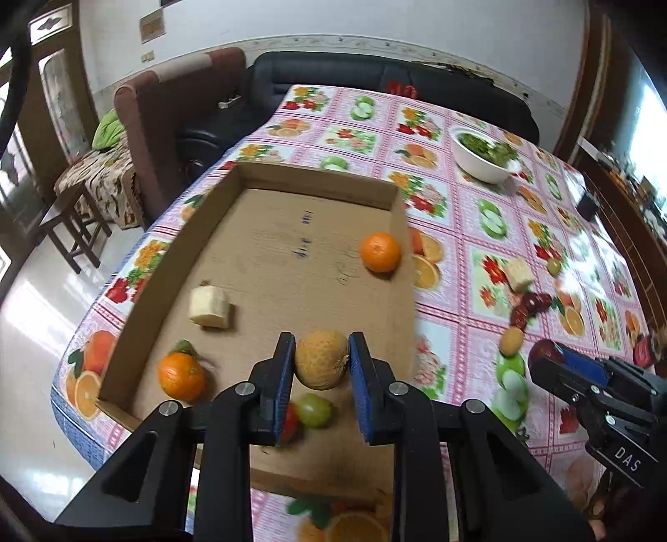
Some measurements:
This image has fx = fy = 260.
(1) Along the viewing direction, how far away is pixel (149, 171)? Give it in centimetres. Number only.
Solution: 104
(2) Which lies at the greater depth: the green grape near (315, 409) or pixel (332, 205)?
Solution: pixel (332, 205)
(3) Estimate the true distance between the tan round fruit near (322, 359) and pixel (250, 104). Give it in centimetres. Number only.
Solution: 166
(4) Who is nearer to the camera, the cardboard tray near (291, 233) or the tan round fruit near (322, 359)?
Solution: tan round fruit
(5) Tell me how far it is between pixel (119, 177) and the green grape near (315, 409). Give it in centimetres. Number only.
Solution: 166
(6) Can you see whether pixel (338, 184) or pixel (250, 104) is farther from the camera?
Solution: pixel (250, 104)
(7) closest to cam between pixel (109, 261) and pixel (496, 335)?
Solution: pixel (496, 335)
